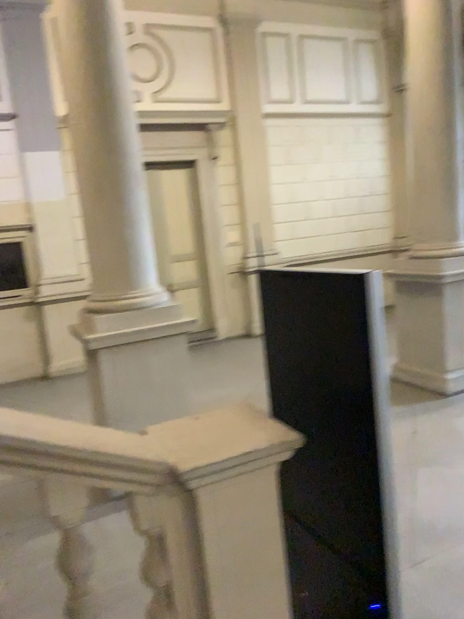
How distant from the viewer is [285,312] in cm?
212

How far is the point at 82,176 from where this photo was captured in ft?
13.0

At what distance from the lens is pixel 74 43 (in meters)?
3.82

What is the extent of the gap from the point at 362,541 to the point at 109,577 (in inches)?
72.3

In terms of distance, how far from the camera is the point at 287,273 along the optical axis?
206cm

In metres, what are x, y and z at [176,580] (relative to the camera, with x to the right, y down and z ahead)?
(-0.19, 0.93, 1.76)

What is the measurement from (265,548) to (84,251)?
115 inches

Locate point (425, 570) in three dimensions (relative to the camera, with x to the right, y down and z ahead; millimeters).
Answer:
(1075, 1468, 2875)

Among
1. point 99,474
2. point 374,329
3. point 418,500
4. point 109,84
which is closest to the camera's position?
point 99,474

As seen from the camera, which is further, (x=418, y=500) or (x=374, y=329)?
(x=418, y=500)

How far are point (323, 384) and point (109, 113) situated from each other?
2.97m

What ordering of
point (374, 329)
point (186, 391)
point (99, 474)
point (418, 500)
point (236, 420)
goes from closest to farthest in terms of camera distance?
point (99, 474) → point (374, 329) → point (236, 420) → point (418, 500) → point (186, 391)

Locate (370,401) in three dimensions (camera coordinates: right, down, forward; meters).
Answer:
(0.46, 0.32, 1.73)

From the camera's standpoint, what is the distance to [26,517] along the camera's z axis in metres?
3.90

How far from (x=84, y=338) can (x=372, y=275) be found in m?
2.73

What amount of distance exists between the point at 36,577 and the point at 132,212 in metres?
2.61

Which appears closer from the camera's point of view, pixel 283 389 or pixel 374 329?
pixel 374 329

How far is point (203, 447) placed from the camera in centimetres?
170

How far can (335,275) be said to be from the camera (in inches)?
70.6

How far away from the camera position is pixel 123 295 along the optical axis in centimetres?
411

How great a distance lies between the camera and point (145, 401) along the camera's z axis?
4191mm

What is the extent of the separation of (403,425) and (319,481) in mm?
3002

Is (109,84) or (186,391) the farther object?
(186,391)
